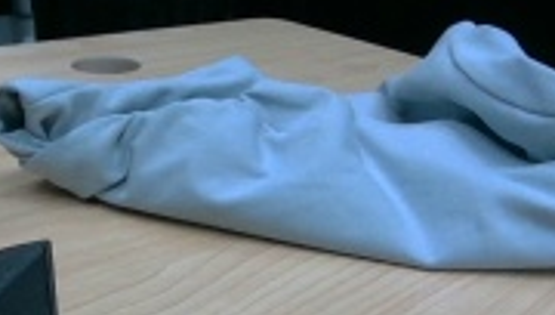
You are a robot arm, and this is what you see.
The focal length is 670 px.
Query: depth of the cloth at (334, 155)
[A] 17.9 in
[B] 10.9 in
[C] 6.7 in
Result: B
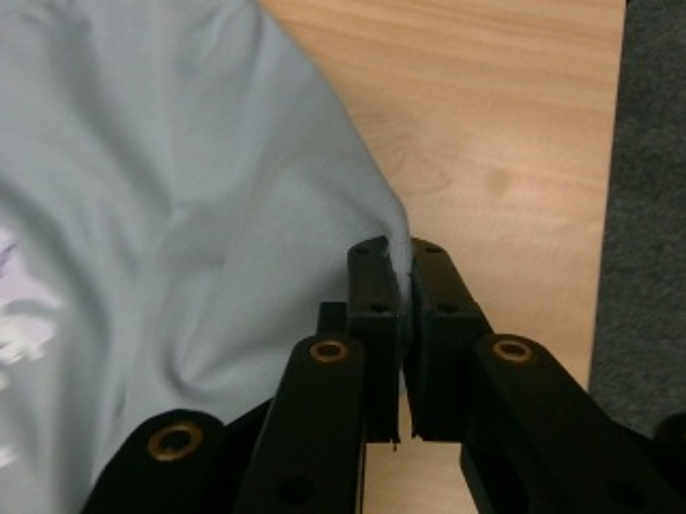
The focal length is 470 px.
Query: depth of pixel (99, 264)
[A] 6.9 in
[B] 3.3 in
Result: A
